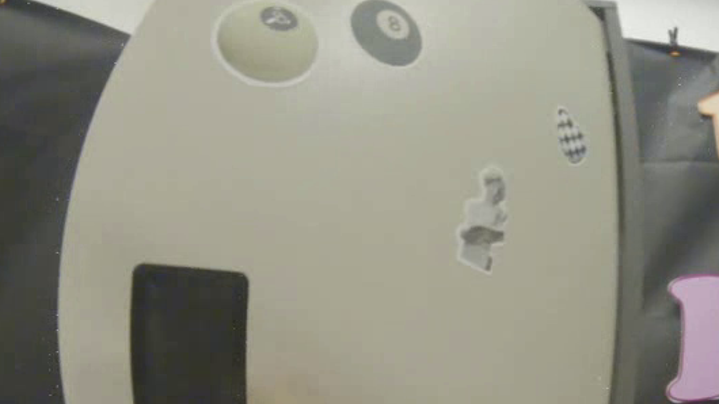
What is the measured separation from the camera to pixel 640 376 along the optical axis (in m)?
0.772

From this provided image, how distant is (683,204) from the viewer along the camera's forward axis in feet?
2.805

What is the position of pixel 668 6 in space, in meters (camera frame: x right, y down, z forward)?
(0.966, -0.871, 1.133)

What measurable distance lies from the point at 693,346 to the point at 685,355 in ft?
0.107

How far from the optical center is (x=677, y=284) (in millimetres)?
802

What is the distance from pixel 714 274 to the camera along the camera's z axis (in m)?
0.771

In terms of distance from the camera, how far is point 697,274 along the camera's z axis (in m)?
0.790

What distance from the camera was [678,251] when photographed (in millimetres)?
827

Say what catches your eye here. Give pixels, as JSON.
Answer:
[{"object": "shoe cabinet door", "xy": [354, 237]}]

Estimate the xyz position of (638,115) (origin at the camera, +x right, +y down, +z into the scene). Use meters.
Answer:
(0.684, -0.293, 0.968)

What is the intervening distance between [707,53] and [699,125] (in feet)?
0.995

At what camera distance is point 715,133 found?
2.824 ft

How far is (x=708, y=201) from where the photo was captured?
827 mm
